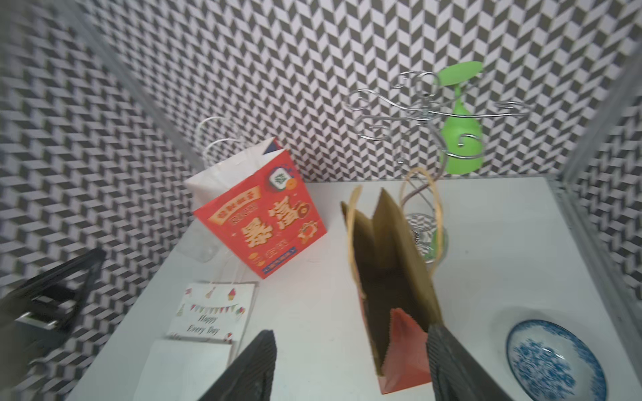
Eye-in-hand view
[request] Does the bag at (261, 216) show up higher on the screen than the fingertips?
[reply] yes
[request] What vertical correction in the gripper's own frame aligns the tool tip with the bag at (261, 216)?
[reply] down 15.2 cm
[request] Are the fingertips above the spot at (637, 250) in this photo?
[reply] no
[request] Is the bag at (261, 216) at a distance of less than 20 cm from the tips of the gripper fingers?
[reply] no
